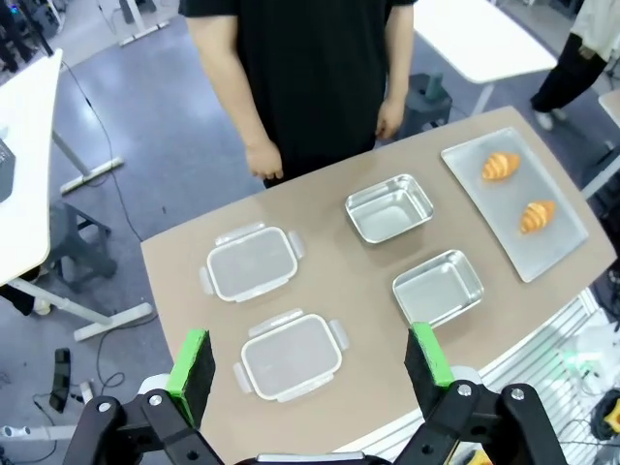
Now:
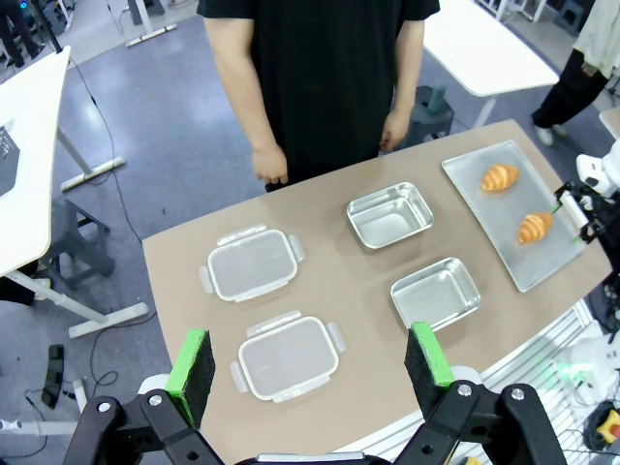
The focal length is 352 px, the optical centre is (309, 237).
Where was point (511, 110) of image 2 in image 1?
[509, 96]
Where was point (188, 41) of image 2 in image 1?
[182, 37]
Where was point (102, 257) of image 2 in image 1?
[103, 259]
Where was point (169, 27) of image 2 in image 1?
[161, 24]
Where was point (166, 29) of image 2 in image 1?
[158, 26]
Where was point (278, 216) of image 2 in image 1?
[276, 213]
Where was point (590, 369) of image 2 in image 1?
[596, 358]
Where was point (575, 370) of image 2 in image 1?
[582, 360]
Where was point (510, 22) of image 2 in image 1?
[505, 6]
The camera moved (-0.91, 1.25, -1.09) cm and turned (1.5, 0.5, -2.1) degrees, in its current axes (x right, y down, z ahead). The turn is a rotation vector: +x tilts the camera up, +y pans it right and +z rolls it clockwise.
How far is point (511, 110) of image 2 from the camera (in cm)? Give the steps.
In image 1: (509, 96)
Lens distortion: too large to triangulate
Depth by eye: about 225.2 cm
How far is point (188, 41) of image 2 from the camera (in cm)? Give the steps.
In image 1: (182, 37)
Lens distortion: too large to triangulate
Depth by eye: about 252.6 cm
